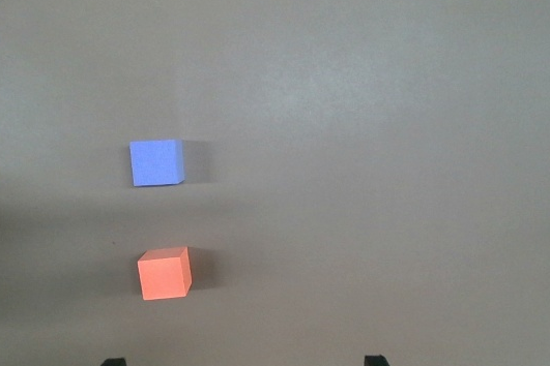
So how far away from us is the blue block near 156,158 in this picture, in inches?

21.3 in from the camera.

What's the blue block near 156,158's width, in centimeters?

Somewhere near 6.8 cm.

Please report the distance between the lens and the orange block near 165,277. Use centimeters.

It's roughly 57.5 cm from the lens.

